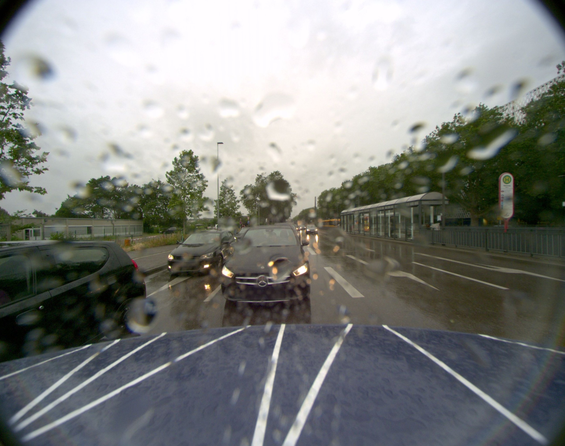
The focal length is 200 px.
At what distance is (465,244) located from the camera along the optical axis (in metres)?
9.12

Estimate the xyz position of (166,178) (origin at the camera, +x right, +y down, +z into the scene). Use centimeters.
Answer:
(-1070, -433, 1819)

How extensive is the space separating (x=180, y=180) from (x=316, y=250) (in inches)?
552

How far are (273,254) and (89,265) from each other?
2980 millimetres

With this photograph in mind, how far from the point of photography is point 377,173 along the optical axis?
61.1m

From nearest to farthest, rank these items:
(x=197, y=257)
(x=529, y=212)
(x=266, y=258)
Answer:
(x=266, y=258) < (x=197, y=257) < (x=529, y=212)

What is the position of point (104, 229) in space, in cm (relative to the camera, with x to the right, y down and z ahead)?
(-3924, 89, 4349)

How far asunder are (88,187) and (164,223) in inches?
884

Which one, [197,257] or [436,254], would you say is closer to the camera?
[197,257]

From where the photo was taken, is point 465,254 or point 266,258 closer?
point 266,258

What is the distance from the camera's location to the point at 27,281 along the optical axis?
1889 millimetres

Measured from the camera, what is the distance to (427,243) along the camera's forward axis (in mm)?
11467

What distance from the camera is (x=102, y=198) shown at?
180 feet

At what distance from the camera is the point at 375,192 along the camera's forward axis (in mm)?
51766

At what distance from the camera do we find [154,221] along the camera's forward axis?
176 feet

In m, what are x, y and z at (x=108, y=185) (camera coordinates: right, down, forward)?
(-48.68, -11.08, 55.23)

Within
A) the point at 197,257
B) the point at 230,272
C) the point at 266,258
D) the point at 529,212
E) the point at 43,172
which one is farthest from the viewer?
the point at 529,212

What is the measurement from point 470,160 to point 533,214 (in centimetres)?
2477

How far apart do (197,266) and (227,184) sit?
26.9 meters

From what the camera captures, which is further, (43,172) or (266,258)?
(43,172)

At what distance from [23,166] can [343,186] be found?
6796 cm

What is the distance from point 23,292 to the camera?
1.78 metres

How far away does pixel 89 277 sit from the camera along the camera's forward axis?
8.80ft
